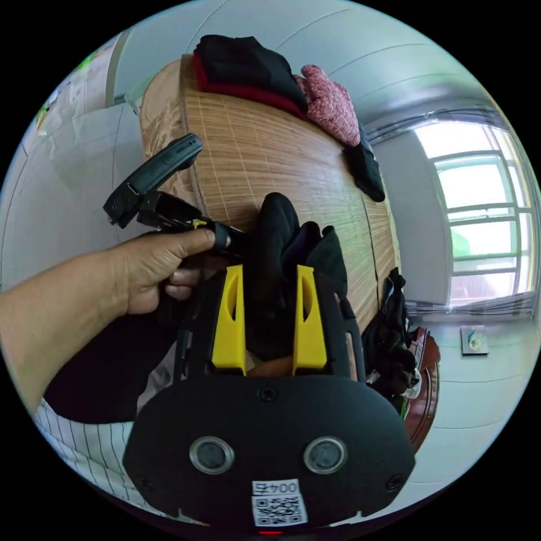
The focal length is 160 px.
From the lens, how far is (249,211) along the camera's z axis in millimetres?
357

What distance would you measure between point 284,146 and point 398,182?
2422mm

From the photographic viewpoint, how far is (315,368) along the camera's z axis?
60mm

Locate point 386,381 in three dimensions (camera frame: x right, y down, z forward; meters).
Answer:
(0.645, 0.585, 0.607)

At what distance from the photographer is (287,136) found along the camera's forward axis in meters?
0.447

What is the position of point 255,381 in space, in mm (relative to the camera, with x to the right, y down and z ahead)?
(-5, 38, 49)

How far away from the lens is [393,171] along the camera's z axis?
1.633m

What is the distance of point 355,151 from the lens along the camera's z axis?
27.66 inches

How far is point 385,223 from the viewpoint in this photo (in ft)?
3.715

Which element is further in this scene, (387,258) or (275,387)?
(387,258)

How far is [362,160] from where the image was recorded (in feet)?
2.293

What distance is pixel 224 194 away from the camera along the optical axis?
12.59 inches

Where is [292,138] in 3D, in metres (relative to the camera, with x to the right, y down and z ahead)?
(0.086, -0.513, 0.461)

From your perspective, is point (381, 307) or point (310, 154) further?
point (381, 307)

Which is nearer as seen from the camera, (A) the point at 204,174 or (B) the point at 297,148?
(A) the point at 204,174

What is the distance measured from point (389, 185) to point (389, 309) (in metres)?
2.074

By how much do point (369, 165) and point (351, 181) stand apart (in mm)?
244

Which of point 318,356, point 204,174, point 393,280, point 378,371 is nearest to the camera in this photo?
point 318,356

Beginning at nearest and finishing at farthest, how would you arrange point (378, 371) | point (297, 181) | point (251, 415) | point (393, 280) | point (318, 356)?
point (251, 415) < point (318, 356) < point (297, 181) < point (378, 371) < point (393, 280)

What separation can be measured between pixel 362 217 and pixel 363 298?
458 mm

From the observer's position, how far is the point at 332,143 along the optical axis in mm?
649

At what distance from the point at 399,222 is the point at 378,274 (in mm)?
1710

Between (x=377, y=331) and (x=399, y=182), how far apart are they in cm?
227.9
